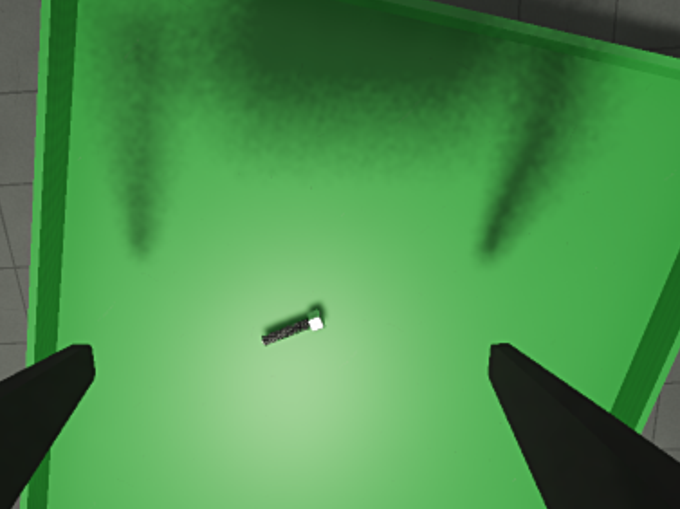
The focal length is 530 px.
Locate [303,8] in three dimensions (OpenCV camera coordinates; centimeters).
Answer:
(-1.1, -7.2, 15.9)

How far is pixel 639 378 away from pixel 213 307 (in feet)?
0.486

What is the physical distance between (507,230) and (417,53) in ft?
0.206

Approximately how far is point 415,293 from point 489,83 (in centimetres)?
7.0

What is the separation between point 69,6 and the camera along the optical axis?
15.4cm

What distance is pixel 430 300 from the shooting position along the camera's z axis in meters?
0.183

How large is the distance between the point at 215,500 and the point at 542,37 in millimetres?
195

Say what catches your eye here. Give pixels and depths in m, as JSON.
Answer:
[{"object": "tray", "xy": [376, 219], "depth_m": 0.175}, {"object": "bolt", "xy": [294, 329], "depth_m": 0.180}]

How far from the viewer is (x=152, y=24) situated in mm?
160

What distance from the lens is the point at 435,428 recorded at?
0.196 m

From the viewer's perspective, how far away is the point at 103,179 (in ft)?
0.564

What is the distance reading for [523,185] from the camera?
0.567ft

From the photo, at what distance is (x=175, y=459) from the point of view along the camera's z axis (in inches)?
7.86

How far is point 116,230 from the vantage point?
17.6 cm

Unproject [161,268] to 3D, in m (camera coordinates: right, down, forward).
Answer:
(-0.061, 0.005, 0.180)
